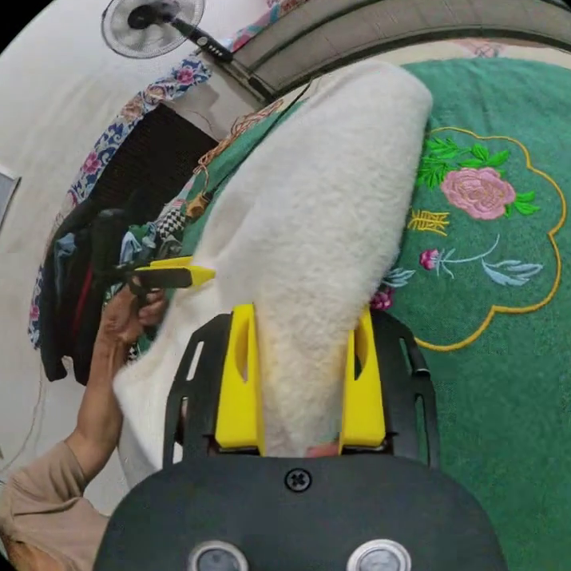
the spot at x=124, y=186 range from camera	100.6 centimetres.
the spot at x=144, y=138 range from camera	98.9 centimetres.
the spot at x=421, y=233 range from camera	16.6 centimetres.
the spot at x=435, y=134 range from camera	18.6 centimetres.
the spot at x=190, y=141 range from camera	116.1 centimetres.
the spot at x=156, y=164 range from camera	108.4 centimetres.
